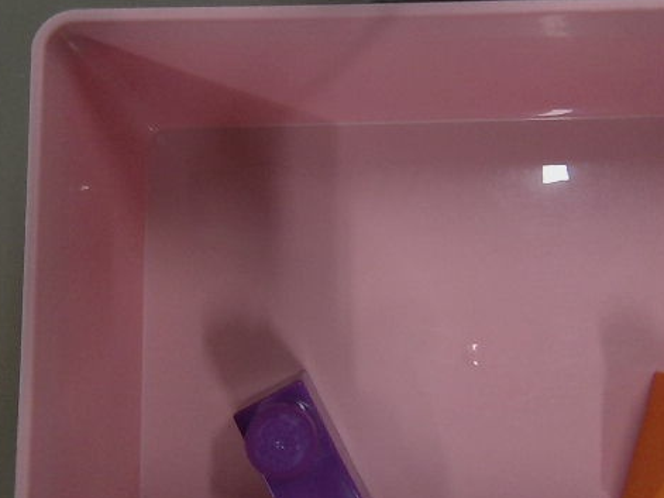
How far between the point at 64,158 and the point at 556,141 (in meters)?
0.220

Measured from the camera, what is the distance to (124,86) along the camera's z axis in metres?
0.266

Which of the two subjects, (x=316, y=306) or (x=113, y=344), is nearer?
(x=113, y=344)

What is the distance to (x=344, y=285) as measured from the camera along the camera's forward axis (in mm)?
307

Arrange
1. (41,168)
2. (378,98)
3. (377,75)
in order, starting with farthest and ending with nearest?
(378,98)
(377,75)
(41,168)

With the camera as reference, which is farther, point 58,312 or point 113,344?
point 113,344

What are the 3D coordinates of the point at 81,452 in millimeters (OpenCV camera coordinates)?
(-91, 73, 237)

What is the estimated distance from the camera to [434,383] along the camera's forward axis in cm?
30.2

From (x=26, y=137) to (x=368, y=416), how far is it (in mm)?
212

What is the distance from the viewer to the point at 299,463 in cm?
24.4

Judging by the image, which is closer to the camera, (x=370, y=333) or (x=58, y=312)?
(x=58, y=312)

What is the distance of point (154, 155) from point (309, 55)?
10.7 centimetres

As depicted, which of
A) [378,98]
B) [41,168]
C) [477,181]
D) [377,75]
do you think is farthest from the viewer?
[477,181]

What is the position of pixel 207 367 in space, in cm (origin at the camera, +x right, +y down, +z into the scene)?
(-5.7, 5.5, 30.3)

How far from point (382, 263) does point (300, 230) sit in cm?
4.1

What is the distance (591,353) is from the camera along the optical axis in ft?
0.997

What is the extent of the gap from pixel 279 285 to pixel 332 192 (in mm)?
51

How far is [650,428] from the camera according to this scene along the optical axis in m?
0.292

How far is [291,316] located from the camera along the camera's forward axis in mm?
305

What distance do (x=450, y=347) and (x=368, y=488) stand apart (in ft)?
0.239

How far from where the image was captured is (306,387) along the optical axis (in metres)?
0.270

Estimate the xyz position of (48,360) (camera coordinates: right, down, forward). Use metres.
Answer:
(-0.093, 0.036, 0.214)

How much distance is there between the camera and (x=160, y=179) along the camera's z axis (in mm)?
312
